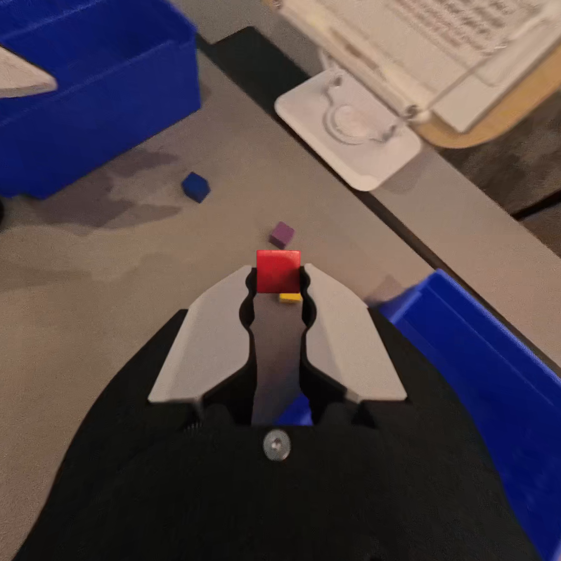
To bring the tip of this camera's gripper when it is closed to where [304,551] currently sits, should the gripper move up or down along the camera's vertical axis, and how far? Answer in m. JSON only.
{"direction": "down", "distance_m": 0.050}

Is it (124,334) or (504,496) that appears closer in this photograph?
(504,496)

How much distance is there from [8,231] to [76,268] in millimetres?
99

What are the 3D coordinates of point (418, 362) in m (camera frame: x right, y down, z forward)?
(0.043, 0.025, 0.073)

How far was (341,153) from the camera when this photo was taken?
1.251ft

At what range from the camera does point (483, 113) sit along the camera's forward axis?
215mm

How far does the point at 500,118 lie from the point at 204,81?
41.7 centimetres

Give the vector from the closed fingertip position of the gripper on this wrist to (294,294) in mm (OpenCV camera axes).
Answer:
(19, 24, 147)

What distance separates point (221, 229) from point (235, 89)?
0.258 meters

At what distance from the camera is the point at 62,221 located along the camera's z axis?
0.310 m

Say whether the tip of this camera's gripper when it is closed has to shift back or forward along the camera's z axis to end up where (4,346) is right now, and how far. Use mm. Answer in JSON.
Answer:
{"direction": "forward", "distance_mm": 121}

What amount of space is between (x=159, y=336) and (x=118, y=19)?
0.561 meters

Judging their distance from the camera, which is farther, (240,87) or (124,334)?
(240,87)

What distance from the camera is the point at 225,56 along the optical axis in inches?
16.24

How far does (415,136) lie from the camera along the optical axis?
0.407m

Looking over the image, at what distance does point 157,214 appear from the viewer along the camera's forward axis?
326 mm

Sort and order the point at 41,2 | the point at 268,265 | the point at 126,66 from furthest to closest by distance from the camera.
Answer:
the point at 41,2 > the point at 126,66 > the point at 268,265

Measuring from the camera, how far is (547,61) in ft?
0.597

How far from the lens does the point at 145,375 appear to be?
6.9 centimetres

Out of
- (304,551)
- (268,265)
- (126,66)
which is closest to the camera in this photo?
(304,551)

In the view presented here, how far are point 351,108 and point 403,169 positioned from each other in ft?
0.442

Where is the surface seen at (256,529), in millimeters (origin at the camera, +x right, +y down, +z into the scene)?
(-4, 42, 40)

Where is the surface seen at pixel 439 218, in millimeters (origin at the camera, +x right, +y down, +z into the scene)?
(253, -99, 375)

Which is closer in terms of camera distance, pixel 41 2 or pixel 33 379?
pixel 33 379

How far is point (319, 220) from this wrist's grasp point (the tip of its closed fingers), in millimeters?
229

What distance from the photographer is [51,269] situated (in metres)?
0.293

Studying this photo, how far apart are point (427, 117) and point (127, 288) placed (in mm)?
388
